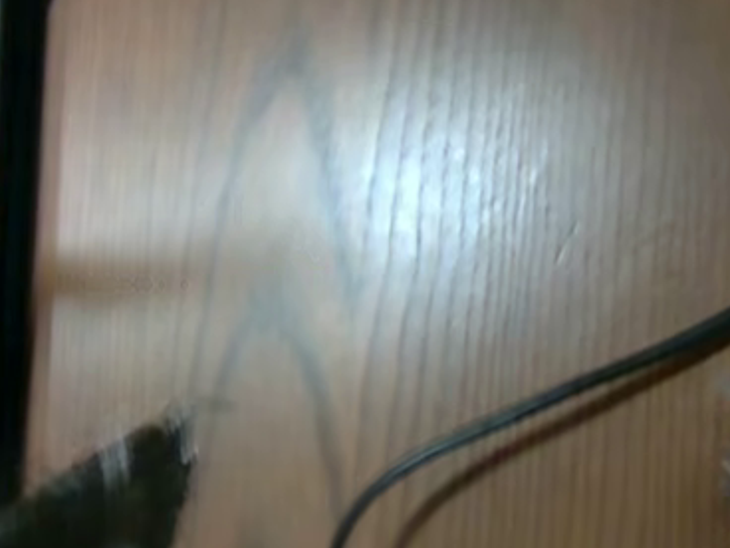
how far away is point (717, 298) from the camera in this shot
Report lengths in centimetres. Roughly is fine.
17 centimetres.
please estimate depth for point (131, 62)
Report lengths in centimetres. Roughly is fine.
31 centimetres.
How far is point (131, 62) to point (717, 298)? Report lengths in centimetres. Roughly is fine.
27 centimetres.
Estimate depth: point (417, 66). Report lengths in centimetres. Roughly is fine.
22 centimetres.
